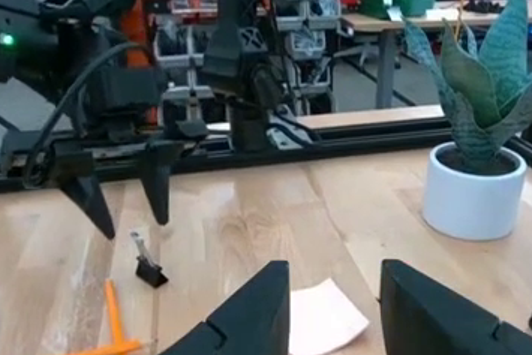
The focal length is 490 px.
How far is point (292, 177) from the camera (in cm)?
64.0
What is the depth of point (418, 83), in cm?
372.6
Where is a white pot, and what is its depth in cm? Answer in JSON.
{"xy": [471, 202], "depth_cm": 48.0}
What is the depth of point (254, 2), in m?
0.59
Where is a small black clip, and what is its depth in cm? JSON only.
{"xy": [152, 276], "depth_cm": 44.8}
